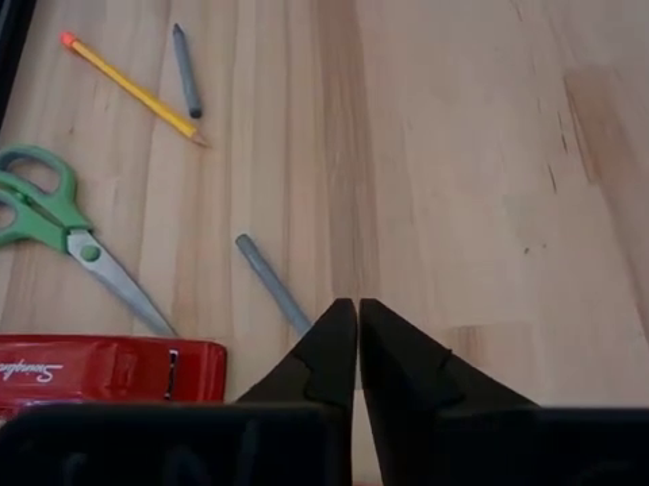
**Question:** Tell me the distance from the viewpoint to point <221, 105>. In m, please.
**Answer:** 0.290

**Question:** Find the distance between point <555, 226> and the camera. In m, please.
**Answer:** 0.217

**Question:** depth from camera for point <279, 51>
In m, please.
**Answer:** 0.297

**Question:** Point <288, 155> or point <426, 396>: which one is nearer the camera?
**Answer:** point <426, 396>

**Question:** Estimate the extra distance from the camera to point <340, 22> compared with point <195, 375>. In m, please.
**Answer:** 0.084

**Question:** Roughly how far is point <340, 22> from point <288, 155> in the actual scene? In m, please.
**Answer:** 0.107

